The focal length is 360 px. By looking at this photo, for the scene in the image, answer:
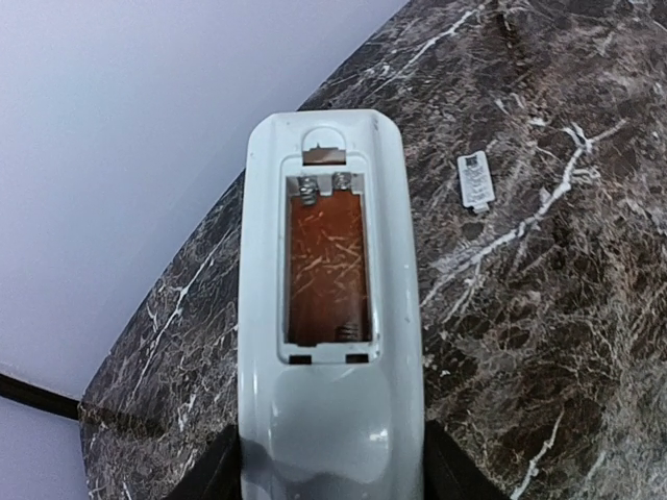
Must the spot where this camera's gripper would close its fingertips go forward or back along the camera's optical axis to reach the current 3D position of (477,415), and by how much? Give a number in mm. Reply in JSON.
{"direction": "forward", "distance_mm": 90}

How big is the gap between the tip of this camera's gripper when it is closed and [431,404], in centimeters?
13.3

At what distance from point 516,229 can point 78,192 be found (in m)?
0.509

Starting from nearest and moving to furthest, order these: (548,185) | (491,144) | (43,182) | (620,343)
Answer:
(620,343) < (548,185) < (491,144) < (43,182)

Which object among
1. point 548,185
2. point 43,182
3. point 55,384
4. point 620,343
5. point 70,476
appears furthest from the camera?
point 55,384

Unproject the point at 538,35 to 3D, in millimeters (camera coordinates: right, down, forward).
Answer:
(225, -227, 282)

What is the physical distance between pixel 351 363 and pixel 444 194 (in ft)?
0.716

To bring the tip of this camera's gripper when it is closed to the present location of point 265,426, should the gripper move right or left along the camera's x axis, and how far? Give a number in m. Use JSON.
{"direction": "left", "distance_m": 0.017}

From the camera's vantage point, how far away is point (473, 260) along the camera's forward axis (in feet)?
0.758

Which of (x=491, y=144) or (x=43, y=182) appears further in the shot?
(x=43, y=182)

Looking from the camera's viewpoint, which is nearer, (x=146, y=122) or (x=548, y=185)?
(x=548, y=185)

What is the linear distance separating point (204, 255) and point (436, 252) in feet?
0.979

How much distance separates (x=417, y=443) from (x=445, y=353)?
146 millimetres

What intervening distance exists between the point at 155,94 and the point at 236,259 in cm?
24.9

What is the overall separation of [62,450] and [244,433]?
0.644 meters

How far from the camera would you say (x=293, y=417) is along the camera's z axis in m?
0.080

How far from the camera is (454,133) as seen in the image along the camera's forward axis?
29.2 cm

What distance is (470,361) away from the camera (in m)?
0.201

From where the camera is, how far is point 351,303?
0.303 feet

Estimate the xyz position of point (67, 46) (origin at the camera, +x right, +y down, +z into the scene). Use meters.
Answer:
(-0.319, -0.254, 0.311)

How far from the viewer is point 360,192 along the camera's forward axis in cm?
10.0

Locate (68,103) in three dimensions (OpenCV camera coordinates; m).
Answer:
(-0.326, -0.188, 0.347)

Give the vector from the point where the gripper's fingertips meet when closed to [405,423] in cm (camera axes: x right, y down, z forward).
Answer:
(1.7, -1.2, -1.3)

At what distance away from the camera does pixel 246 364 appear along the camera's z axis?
87 mm

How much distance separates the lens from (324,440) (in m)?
0.078

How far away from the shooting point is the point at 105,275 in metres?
0.479
